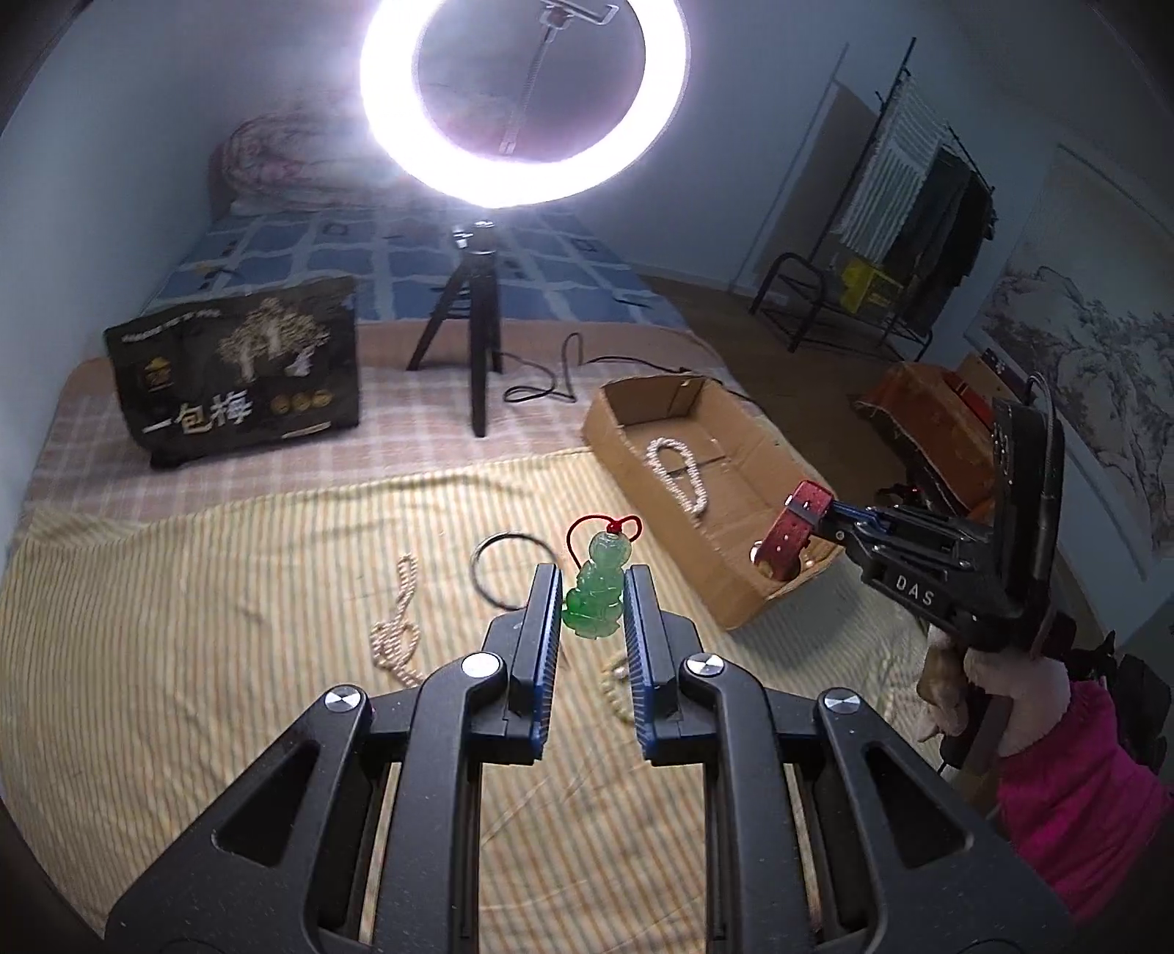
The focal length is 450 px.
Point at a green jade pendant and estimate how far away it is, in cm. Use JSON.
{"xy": [593, 610], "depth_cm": 11.8}
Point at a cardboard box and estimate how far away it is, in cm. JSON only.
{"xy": [748, 472], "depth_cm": 49.5}
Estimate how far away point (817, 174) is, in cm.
173.1
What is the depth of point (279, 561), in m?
0.274
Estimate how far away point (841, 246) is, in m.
1.912
